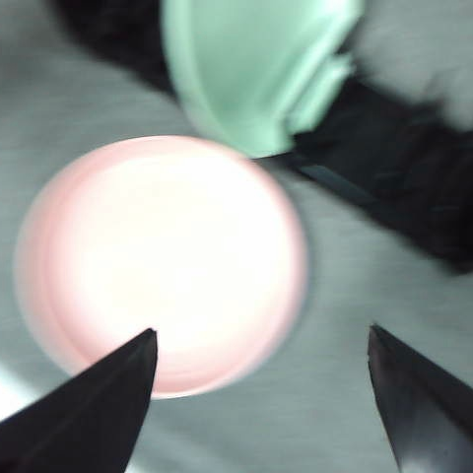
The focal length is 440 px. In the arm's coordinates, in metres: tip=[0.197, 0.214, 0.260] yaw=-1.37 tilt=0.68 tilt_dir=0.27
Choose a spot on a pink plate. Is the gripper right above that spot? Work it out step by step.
Pink plate: at (161, 260)
Going straight down, the gripper lands at: (276, 363)
Offset right in the image ≈ -0.095 m
Offset up in the image ≈ 0.081 m
Image right, in the arm's axes = (cos(yaw), sin(yaw)) = (cos(-1.37), sin(-1.37)) = (0.199, -0.980)
Image up, in the arm's axes = (-sin(yaw), cos(yaw)) = (0.980, 0.199)
Move = offset right * image right + offset up * image up = -0.095 * (0.199, -0.980) + 0.081 * (0.980, 0.199) = (0.060, 0.109) m
Goal = tip + move = (0.197, 0.214) + (0.060, 0.109) = (0.257, 0.323) m
Distance to move = sqrt(0.060^2 + 0.109^2) = 0.124 m
Lined up (within 0.02 m)? 0.124 >= 0.02, so no
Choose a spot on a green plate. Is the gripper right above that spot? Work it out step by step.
Green plate: at (254, 69)
Going straight down, the gripper lands at: (276, 363)
Offset right in the image ≈ -0.015 m
Offset up in the image ≈ 0.216 m
Image right, in the arm's axes = (cos(yaw), sin(yaw)) = (cos(-1.37), sin(-1.37)) = (0.199, -0.980)
Image up, in the arm's axes = (-sin(yaw), cos(yaw)) = (0.980, 0.199)
Move = offset right * image right + offset up * image up = -0.015 * (0.199, -0.980) + 0.216 * (0.980, 0.199) = (0.209, 0.058) m
Goal = tip + move = (0.197, 0.214) + (0.209, 0.058) = (0.406, 0.272) m
Distance to move = sqrt(0.209^2 + 0.058^2) = 0.217 m
Lined up (within 0.02 m)? 0.217 >= 0.02, so no
